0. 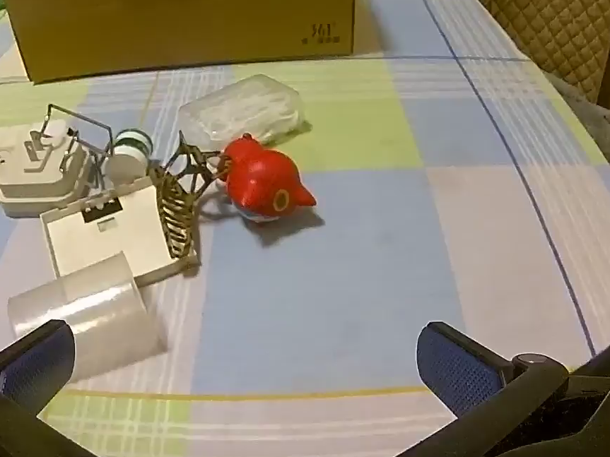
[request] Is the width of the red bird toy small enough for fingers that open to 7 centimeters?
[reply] Yes
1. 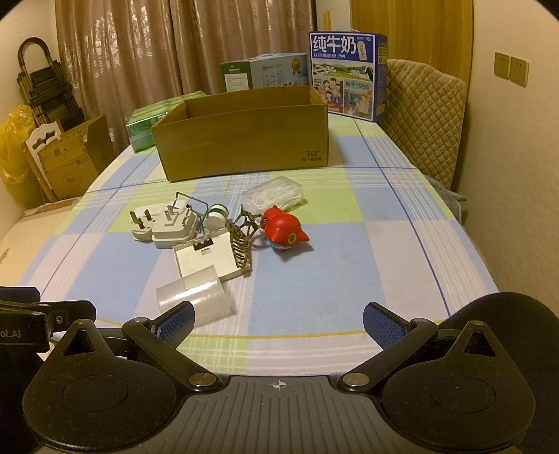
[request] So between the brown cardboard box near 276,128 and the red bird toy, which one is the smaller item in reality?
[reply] The red bird toy
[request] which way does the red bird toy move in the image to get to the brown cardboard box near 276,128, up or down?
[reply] Up
